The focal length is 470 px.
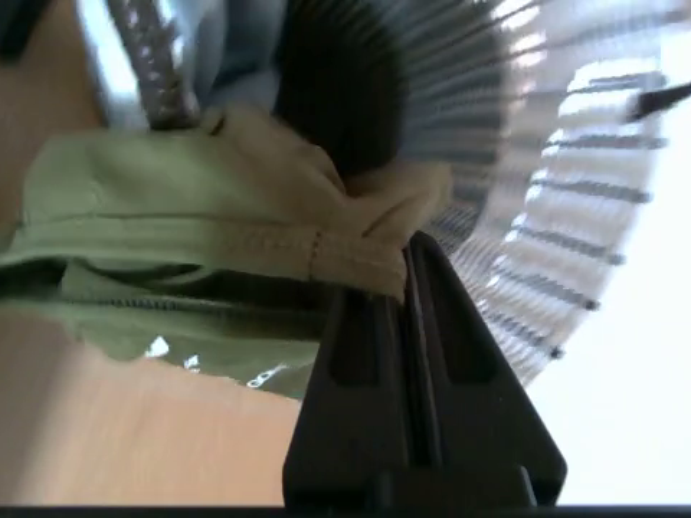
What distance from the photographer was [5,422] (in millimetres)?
541

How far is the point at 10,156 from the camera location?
0.487 m

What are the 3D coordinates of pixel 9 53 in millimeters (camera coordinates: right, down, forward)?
(-330, -202, 463)

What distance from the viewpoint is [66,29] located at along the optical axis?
0.477 metres

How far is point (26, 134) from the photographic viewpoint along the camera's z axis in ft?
1.599

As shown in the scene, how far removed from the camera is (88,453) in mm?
586

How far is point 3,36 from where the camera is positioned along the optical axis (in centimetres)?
45.4

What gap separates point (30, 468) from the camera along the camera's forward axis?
554 mm

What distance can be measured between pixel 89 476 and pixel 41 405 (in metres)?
0.110

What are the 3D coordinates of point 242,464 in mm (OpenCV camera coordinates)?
(-150, 299, 683)

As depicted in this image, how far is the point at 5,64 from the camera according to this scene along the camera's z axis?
46.5 centimetres

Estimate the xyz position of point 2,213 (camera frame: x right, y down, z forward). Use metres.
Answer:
(-0.361, -0.048, 0.497)

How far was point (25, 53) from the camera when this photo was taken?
0.468 metres
